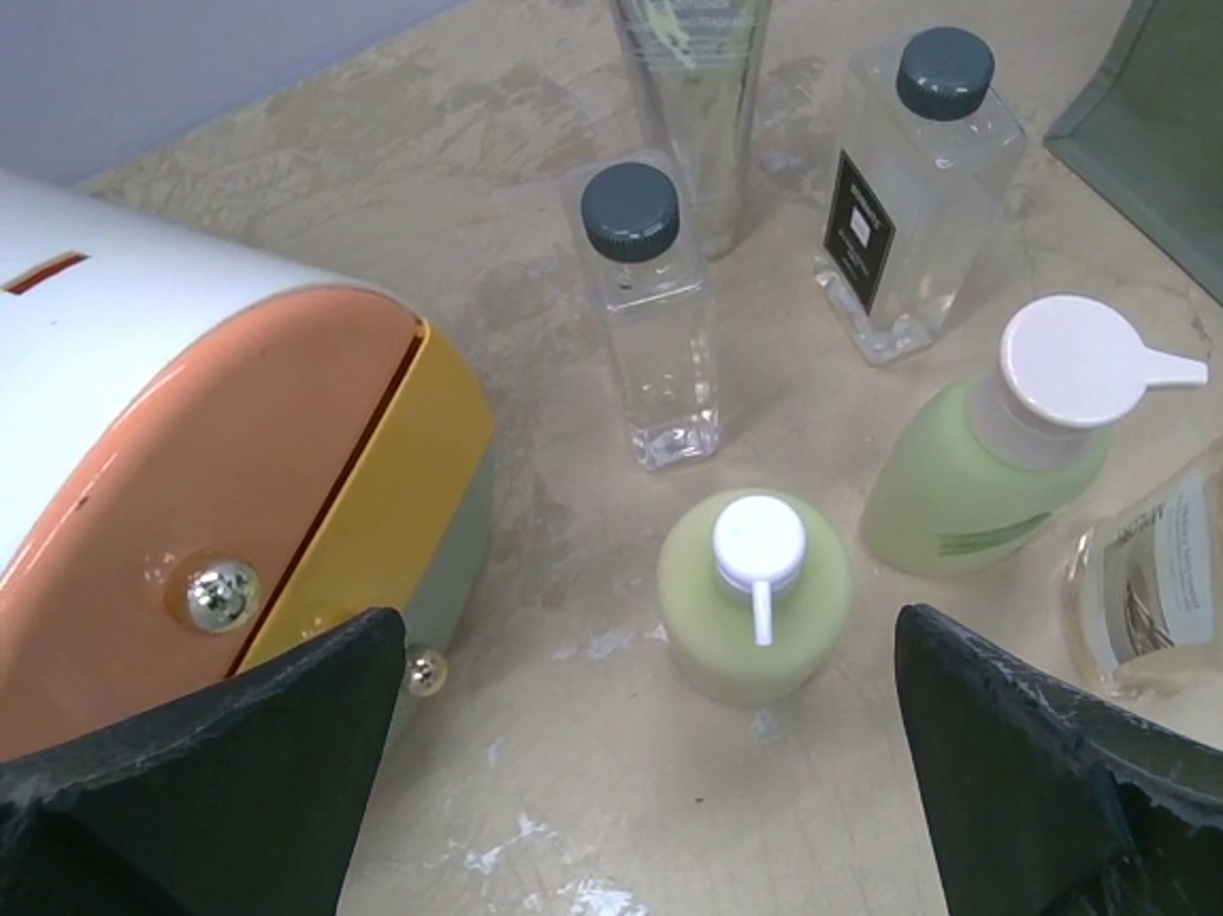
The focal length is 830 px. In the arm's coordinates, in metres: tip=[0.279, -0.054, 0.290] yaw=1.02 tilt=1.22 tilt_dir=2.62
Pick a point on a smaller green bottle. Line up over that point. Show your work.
Smaller green bottle: at (1010, 442)
Where the gripper would land: (704, 749)
Error right in the picture ≈ 0.114 m
Error up in the picture ≈ 0.091 m
Picture right, in the arm's axes = (cos(yaw), sin(yaw)) = (cos(1.02), sin(1.02)) = (0.523, 0.852)
Picture up, in the arm's axes = (-sin(yaw), cos(yaw)) = (-0.852, 0.523)
Move = error right × picture right + error up × picture up = 0.114 × (0.523, 0.852) + 0.091 × (-0.852, 0.523) = (-0.018, 0.145) m
Target = tip + move = (0.279, -0.054) + (-0.018, 0.145) = (0.261, 0.091) m
Length of the move = √((-0.018)² + 0.145²) = 0.146 m
Lined up before the move (within 0.02 m)? 0.146 ≥ 0.02, so no
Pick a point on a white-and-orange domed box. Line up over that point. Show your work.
White-and-orange domed box: at (243, 442)
Where the gripper would land: (704, 749)
Error right in the picture ≈ -0.117 m
Error up in the picture ≈ 0.063 m
Picture right, in the arm's axes = (cos(yaw), sin(yaw)) = (cos(1.02), sin(1.02)) = (0.523, 0.852)
Picture up, in the arm's axes = (-sin(yaw), cos(yaw)) = (-0.852, 0.523)
Move = error right × picture right + error up × picture up = -0.117 × (0.523, 0.852) + 0.063 × (-0.852, 0.523) = (-0.115, -0.067) m
Target = tip + move = (0.279, -0.054) + (-0.115, -0.067) = (0.164, -0.121) m
Length of the move = √((-0.115)² + (-0.067)²) = 0.133 m
Lined up before the move (within 0.02 m)? 0.133 ≥ 0.02, so no
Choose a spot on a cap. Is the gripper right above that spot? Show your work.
Cap: at (631, 211)
Where the gripper would land: (704, 749)
Error right in the picture ≈ -0.018 m
Error up in the picture ≈ 0.169 m
Picture right, in the arm's axes = (cos(yaw), sin(yaw)) = (cos(1.02), sin(1.02)) = (0.523, 0.852)
Picture up, in the arm's axes = (-sin(yaw), cos(yaw)) = (-0.852, 0.523)
Move = error right × picture right + error up × picture up = -0.018 × (0.523, 0.852) + 0.169 × (-0.852, 0.523) = (-0.153, 0.073) m
Target = tip + move = (0.279, -0.054) + (-0.153, 0.073) = (0.126, 0.019) m
Length of the move = √((-0.153)² + 0.073²) = 0.170 m
Lined up (within 0.02 m)? 0.170 ≥ 0.02, so no
